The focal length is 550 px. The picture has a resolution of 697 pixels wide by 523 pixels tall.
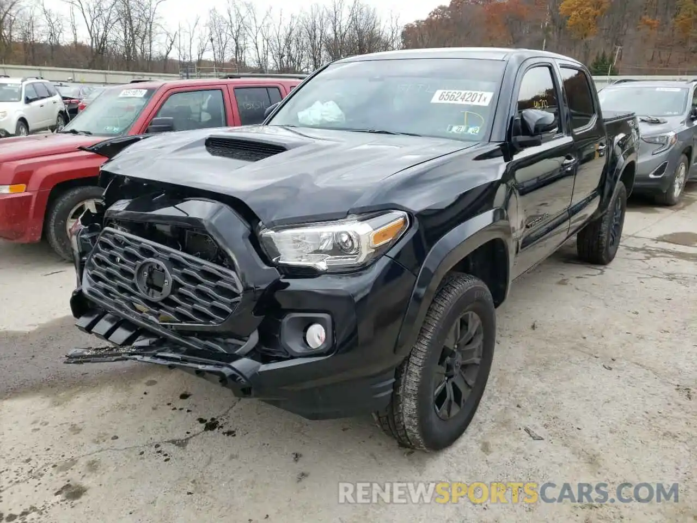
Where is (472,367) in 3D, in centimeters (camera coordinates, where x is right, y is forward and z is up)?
(62, 271, -52)

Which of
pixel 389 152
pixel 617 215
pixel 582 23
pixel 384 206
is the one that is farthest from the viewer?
pixel 582 23

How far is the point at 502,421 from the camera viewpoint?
2.89 meters

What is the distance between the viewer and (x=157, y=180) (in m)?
2.38

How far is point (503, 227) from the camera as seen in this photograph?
276 centimetres

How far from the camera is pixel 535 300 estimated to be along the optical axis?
14.9 ft

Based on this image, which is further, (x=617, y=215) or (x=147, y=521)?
(x=617, y=215)

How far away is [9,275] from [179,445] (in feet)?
11.4

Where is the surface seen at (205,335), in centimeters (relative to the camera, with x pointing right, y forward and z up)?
(-56, 216, -29)

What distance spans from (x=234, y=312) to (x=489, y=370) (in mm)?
1476

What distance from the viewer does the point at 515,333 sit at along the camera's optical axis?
3.95 meters

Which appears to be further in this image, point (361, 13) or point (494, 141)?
point (361, 13)

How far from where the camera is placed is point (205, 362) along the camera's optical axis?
2084 mm

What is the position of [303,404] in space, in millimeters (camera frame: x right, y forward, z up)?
(-176, 2117, -553)

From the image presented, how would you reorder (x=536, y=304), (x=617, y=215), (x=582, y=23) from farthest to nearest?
(x=582, y=23)
(x=617, y=215)
(x=536, y=304)

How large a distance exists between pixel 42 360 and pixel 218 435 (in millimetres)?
1556

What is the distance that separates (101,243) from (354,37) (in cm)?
3934

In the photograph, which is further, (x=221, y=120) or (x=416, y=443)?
(x=221, y=120)

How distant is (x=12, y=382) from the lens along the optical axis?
3.28 metres

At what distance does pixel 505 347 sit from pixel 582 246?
2.11 m

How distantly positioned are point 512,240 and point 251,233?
4.94ft

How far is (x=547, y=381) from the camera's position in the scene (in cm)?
330

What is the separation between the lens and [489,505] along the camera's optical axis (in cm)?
233
